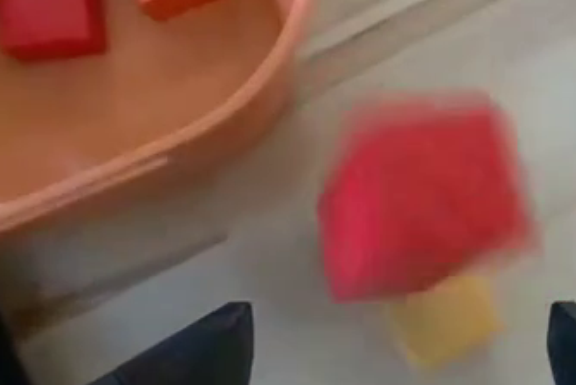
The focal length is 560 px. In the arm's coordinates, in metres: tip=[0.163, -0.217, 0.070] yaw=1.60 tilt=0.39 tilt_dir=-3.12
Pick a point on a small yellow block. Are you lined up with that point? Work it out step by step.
Small yellow block: pixel (442, 323)
Spot straight below the gripper: (385, 297)
Offset right in the image ≈ 0.018 m
Offset up in the image ≈ -0.009 m
Image right, in the arm's axes = (cos(yaw), sin(yaw)) = (cos(1.60), sin(1.60)) = (-0.029, 1.000)
Image up, in the arm's axes = (-sin(yaw), cos(yaw)) = (-1.000, -0.029)
Move = offset right × image right + offset up × image up = 0.018 × (-0.029, 1.000) + (-0.009) × (-1.000, -0.029) = (0.008, 0.018) m
Target = tip + move = (0.163, -0.217) + (0.008, 0.018) = (0.171, -0.199) m
Length of the move = √(0.008² + 0.018²) = 0.01970 m
Lined up (within 0.02 m)? 0.01970 < 0.02, so yes
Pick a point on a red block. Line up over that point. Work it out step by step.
Red block: pixel (423, 192)
Spot straight below the gripper: (385, 297)
Offset right in the image ≈ 0.002 m
Offset up in the image ≈ 0.026 m
Image right, in the arm's axes = (cos(yaw), sin(yaw)) = (cos(1.60), sin(1.60)) = (-0.029, 1.000)
Image up, in the arm's axes = (-sin(yaw), cos(yaw)) = (-1.000, -0.029)
Move = offset right × image right + offset up × image up = 0.002 × (-0.029, 1.000) + 0.026 × (-1.000, -0.029) = (-0.026, 0.001) m
Target = tip + move = (0.163, -0.217) + (-0.026, 0.001) = (0.137, -0.216) m
Length of the move = √((-0.026)² + 0.001²) = 0.026 m
Lined up before moving (within 0.02 m)? 0.026 ≥ 0.02, so no
